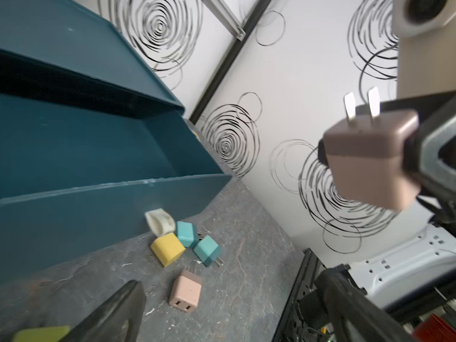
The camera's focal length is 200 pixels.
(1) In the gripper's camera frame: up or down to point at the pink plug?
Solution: Up.
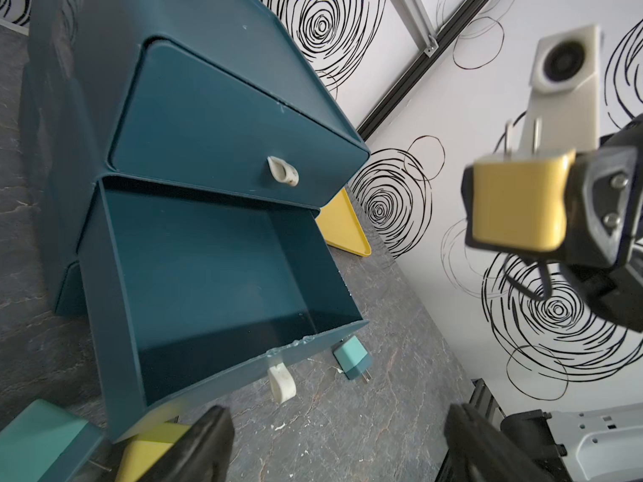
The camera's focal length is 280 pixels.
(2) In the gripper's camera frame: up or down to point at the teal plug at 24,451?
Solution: Down.
